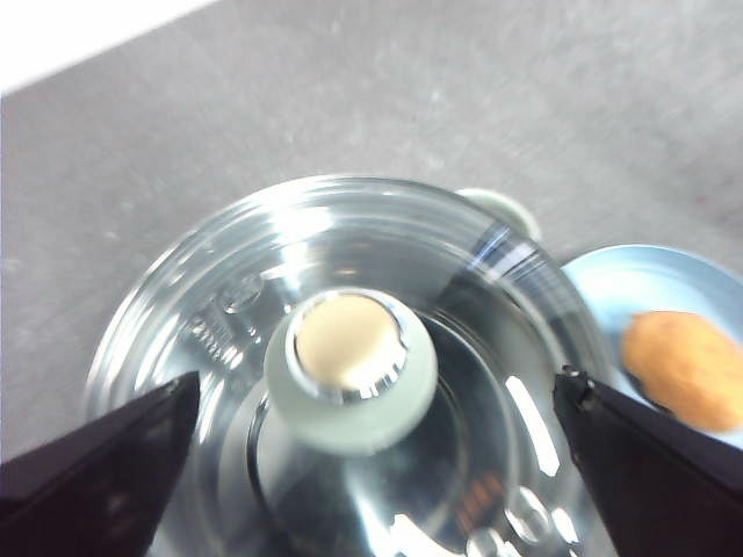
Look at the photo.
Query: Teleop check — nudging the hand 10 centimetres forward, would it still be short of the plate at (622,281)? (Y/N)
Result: Y
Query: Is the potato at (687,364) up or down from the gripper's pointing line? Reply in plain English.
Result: In gripper coordinates, the vertical direction toward the potato at (687,364) is down.
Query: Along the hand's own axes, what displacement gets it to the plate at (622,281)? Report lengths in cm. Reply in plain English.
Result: The TCP reaches the plate at (622,281) after a tool-frame translation of 19.6 centimetres right, 8.0 centimetres down and 28.6 centimetres forward.
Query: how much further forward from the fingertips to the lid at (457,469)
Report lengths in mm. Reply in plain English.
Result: For the fingertips to be even with the lid at (457,469), the arm must advance 130 millimetres.
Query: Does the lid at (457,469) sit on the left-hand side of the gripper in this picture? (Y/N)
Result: N
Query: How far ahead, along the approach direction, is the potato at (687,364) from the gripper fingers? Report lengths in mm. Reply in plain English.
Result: Along where the gripper points, the separation between its tips and the potato at (687,364) is 187 millimetres.
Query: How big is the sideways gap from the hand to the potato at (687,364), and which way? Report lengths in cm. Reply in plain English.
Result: The left/right gap between the gripper fingers and the potato at (687,364) measures 19.9 centimetres right.
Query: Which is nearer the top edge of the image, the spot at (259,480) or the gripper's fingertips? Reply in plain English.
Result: The gripper's fingertips are nearer the top of the image than the spot at (259,480).
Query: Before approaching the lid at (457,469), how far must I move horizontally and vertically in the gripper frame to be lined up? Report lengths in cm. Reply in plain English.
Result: To center the lid at (457,469) on the tool axis, the gripper moves 4.5 centimetres right and 13.6 centimetres down.
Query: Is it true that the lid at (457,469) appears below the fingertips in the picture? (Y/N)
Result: Y.
